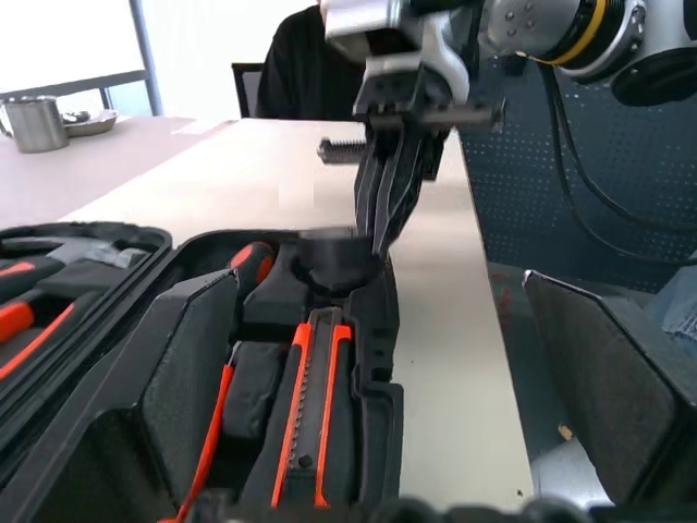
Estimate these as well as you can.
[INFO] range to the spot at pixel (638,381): 6.6 centimeters
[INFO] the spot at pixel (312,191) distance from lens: 44.6 centimeters
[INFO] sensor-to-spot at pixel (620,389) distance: 7.0 centimeters
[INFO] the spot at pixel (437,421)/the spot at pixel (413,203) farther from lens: The spot at pixel (413,203)
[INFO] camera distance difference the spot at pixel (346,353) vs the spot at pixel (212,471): 3.8 centimeters
